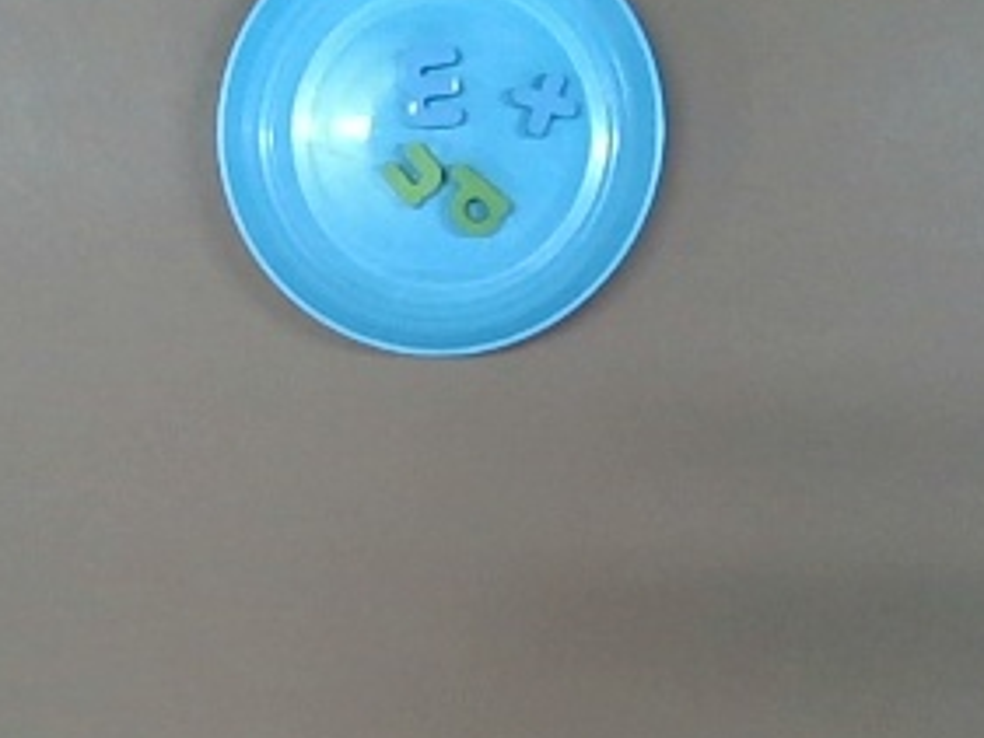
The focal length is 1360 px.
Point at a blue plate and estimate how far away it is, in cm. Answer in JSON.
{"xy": [439, 113], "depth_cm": 62.4}
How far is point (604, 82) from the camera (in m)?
0.612
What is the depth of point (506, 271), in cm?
62.8
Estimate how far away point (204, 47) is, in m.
0.630
